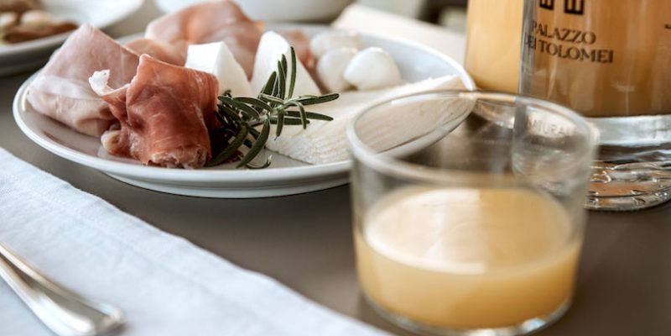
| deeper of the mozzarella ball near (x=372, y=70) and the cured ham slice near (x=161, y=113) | the mozzarella ball |
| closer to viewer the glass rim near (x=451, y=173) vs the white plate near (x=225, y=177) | the glass rim |
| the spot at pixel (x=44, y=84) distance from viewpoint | 636 mm |
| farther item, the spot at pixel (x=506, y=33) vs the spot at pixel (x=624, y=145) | the spot at pixel (x=506, y=33) |
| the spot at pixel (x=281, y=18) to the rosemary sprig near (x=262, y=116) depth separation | 224 mm |
